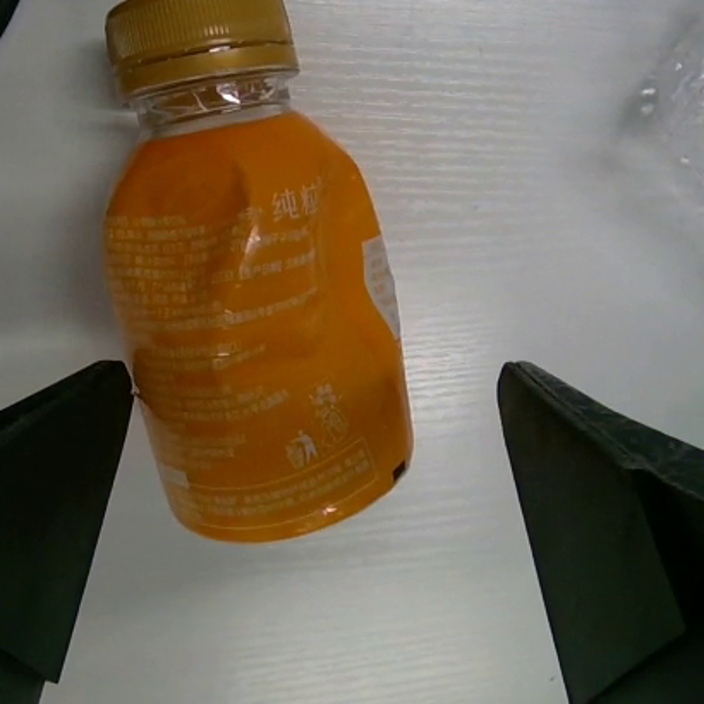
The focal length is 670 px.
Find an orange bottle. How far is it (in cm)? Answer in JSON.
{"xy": [251, 279], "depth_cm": 13.2}
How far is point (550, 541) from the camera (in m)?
0.116
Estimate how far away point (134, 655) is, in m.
0.215
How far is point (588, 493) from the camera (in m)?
0.098
